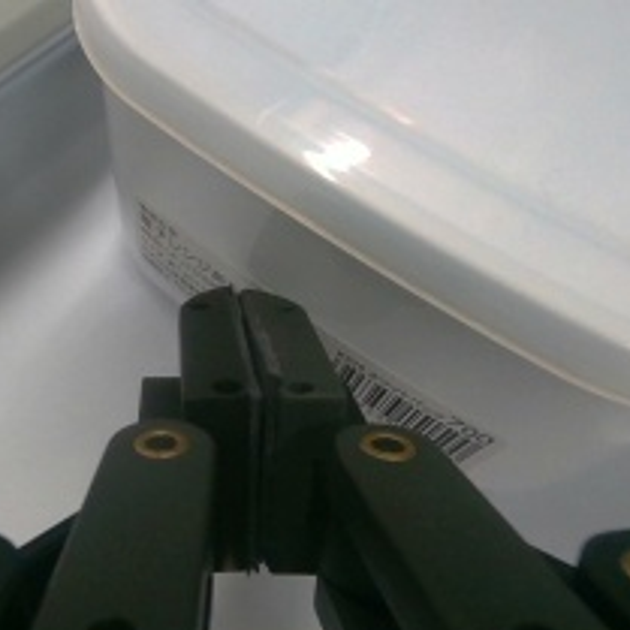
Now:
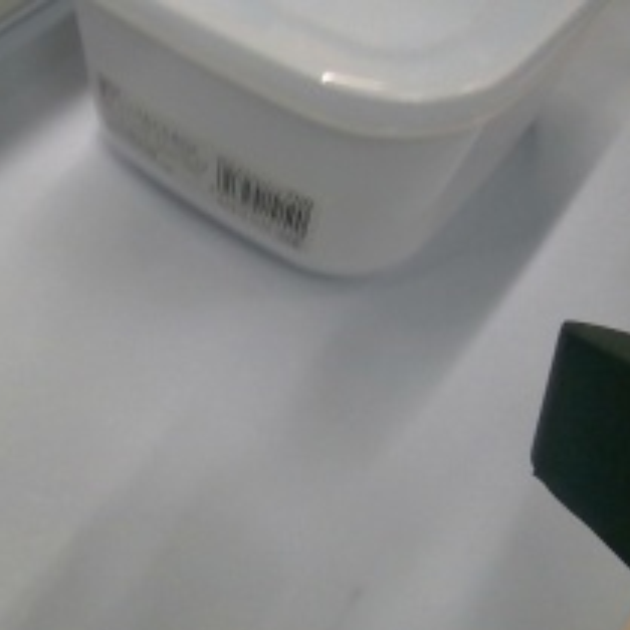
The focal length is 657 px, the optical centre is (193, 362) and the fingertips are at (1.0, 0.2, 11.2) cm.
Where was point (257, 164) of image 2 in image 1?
[408, 380]
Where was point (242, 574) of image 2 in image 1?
out of view
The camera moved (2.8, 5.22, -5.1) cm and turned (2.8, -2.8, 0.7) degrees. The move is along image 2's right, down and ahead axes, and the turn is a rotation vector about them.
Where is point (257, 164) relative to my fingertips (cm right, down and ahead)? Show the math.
Same point in image 1: (408, 380)
Lens distortion: small
Corrected for the turn = (408, 380) rotated by (-2.8, 2.8, -0.7) degrees = (445, 410)
Disparity in y = 410 - 164 = 246 px
Pixels from centre = 410 - 362 = 48 px
Depth = (focal length * move down - pixels from centre * move ahead) / disparity = (657 * 5.22 - 48 * (-5.1)) / 246 = (3429.54 - (-244.8)) / 246 = 3674.34 / 246 = 14.9 cm
Right of the camera = (x - centre x) * depth / focal length = (257 - 193) * 14.9 / 657 = 1.5 cm
Down from the camera = (y - centre y) * depth / focal length = (164 - 362) * 14.9 / 657 = -4.5 cm
Offset = (right, down, depth) - fingertips = (1.5, -4.5, 14.9) - (1.0, 0.2, 11.2) = (0.5, -4.7, 3.7) cm
Is that point where the fingertips would close? no
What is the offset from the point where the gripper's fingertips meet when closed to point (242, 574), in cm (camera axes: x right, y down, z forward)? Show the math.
Same point in image 1: out of view, so can't triangulate
Depth ≈ 13.8 cm
Right of the camera = (x - centre x) * depth / focal length = (242 - 193) * 13.8 / 657 = 1.0 cm
Down from the camera = (y - centre y) * depth / focal length = (574 - 362) * 13.8 / 657 = 4.5 cm
Offset = (right, down, depth) - fingertips = (1.0, 4.5, 13.8) - (1.0, 0.2, 11.2) = (0.0, 4.3, 2.6) cm
Is that point where the fingertips would close? no
